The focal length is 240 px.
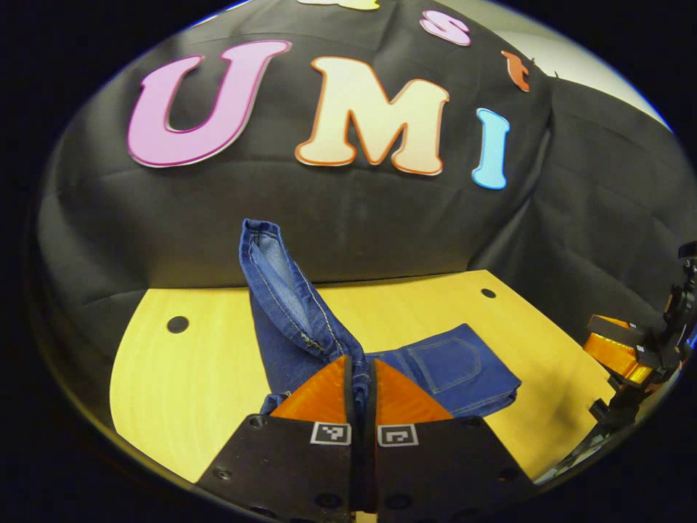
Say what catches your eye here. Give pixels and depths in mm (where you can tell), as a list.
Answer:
- jeans [287,290]
- table [192,370]: 277 mm

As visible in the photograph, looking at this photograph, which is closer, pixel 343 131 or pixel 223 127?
pixel 223 127

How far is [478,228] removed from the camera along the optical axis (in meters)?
0.605

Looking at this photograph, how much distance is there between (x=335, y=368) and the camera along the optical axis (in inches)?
4.62

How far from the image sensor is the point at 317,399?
3.40 inches

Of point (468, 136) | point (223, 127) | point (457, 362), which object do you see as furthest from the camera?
point (468, 136)

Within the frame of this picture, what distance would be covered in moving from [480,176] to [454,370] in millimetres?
527

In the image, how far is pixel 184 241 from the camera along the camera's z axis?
1.256ft

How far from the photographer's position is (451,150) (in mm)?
441

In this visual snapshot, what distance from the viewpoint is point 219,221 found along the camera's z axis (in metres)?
0.382

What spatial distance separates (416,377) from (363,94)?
1.866 feet

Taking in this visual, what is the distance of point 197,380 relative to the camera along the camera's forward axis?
26.3cm

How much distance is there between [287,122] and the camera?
317mm

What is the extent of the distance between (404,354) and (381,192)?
1.169ft

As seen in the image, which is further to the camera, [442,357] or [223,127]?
[442,357]

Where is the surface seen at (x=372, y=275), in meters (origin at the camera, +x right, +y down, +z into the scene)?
(0.058, 0.040, 0.573)

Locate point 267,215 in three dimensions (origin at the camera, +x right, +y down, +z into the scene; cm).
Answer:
(-15.1, -9.7, 40.5)

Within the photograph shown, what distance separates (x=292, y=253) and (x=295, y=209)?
10.7 cm
